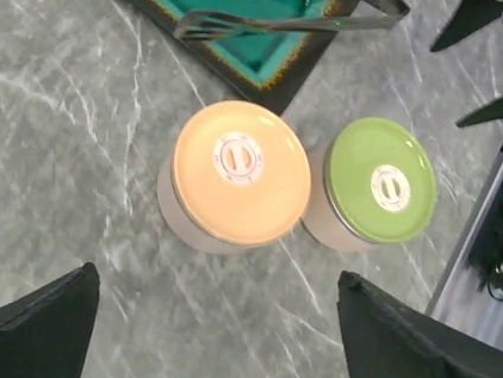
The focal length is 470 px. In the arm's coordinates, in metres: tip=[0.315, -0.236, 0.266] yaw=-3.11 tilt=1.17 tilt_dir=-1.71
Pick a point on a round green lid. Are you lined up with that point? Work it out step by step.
Round green lid: at (382, 180)
Where the gripper would land, going straight down: (117, 318)
Offset right in the image ~ 0.212 m
Offset up in the image ~ 0.123 m
Image right, in the arm's axes = (cos(yaw), sin(yaw)) = (cos(-3.11), sin(-3.11)) = (-1.000, -0.032)
Image up, in the arm's axes = (-sin(yaw), cos(yaw)) = (0.032, -1.000)
Move = offset right * image right + offset up * image up = 0.212 * (-1.000, -0.032) + 0.123 * (0.032, -1.000) = (-0.208, -0.130) m
New position = tip + move = (0.315, -0.236) + (-0.208, -0.130) = (0.107, -0.366) m
Distance to move = sqrt((-0.208)**2 + (-0.130)**2) = 0.245 m
Lined up (within 0.02 m)? 0.245 >= 0.02, so no
